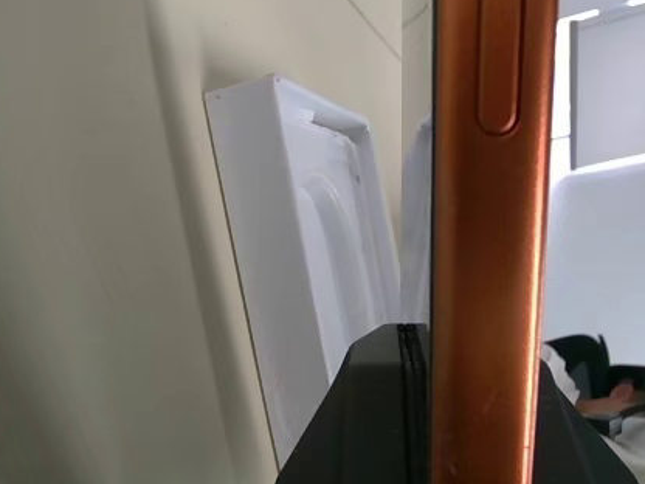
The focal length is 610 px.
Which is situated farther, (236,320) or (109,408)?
(236,320)

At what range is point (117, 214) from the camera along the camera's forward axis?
0.444 ft

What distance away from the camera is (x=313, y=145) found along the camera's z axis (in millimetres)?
240

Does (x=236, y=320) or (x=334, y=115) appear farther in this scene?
(x=334, y=115)

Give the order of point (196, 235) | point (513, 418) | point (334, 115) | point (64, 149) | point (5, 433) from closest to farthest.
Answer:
point (513, 418), point (5, 433), point (64, 149), point (196, 235), point (334, 115)

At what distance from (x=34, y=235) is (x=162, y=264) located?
3.7 cm

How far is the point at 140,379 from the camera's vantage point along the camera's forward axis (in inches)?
5.11

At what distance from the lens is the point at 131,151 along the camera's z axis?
145 mm

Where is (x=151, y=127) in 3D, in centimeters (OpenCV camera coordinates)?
(-4.1, -2.7, 15.4)

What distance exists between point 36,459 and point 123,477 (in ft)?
0.07

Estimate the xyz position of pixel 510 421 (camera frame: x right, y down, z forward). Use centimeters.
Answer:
(1.8, 1.7, 5.5)

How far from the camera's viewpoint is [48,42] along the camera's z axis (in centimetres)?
12.8

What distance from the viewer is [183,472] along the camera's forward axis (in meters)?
0.14

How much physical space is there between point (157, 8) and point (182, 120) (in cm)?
2.9

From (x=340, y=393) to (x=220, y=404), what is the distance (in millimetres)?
90

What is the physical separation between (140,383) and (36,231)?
38 millimetres

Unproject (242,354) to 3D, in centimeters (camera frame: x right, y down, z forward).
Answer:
(-2.2, 3.2, 17.2)

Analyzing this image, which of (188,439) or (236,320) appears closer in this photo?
(188,439)

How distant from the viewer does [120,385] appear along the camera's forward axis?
0.407 ft

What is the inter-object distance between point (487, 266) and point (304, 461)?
3.0 centimetres

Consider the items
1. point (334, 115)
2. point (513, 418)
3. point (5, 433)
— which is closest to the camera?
point (513, 418)

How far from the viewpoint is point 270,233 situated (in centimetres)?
18.0

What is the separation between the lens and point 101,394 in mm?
119
